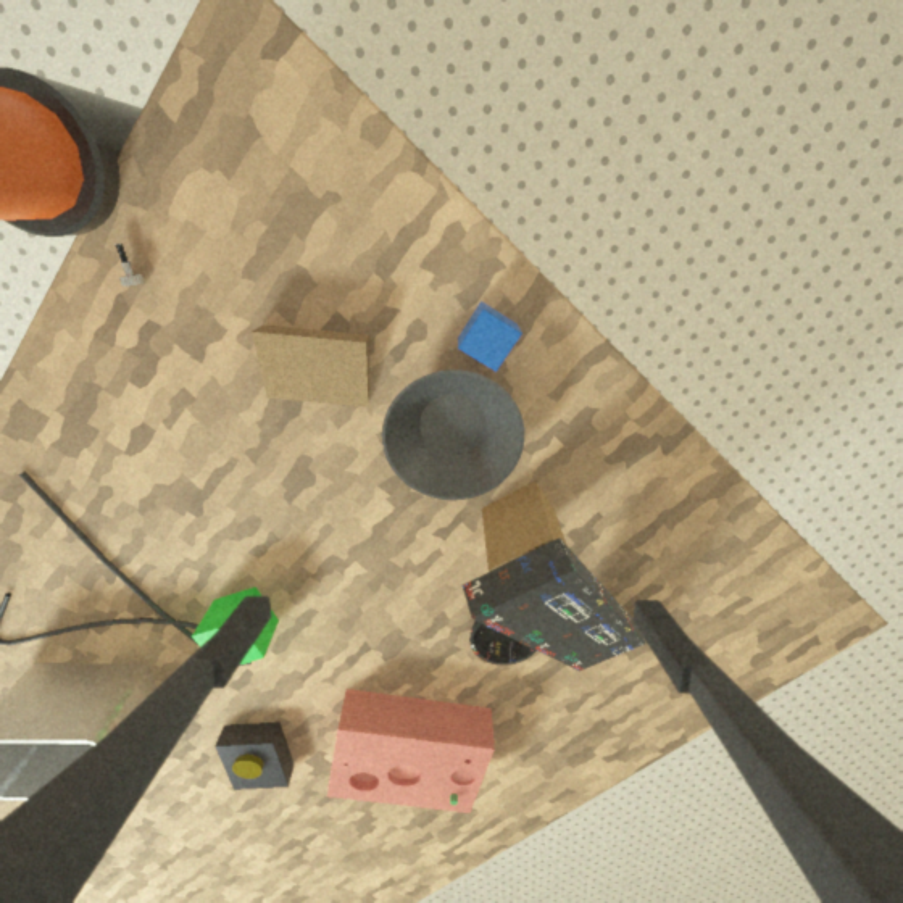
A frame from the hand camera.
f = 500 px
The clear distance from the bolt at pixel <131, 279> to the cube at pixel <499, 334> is 22.1 cm.
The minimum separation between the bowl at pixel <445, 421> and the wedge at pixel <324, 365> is 2.9 cm.
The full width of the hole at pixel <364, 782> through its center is 3.2 cm.
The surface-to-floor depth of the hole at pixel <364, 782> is 1.0 cm.
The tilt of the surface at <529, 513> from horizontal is 90 deg.
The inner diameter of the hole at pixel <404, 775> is 3.6 cm.
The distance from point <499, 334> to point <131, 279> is 25.2 cm.
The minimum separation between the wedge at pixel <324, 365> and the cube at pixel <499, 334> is 6.5 cm.
